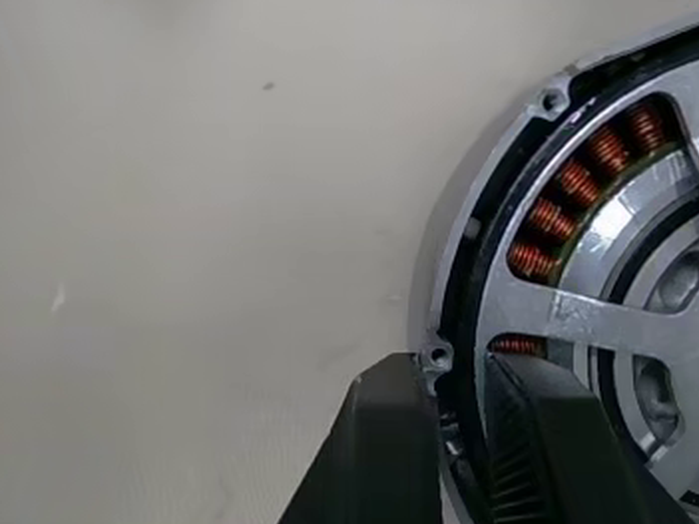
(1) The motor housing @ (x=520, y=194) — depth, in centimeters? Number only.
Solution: 11.3
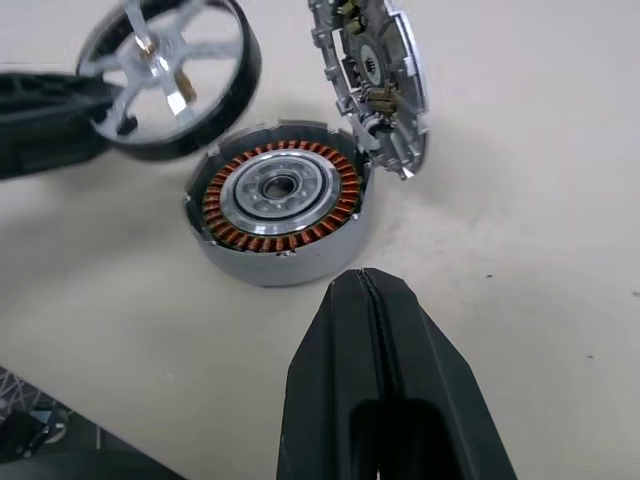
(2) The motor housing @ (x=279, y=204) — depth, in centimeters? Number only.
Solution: 18.8
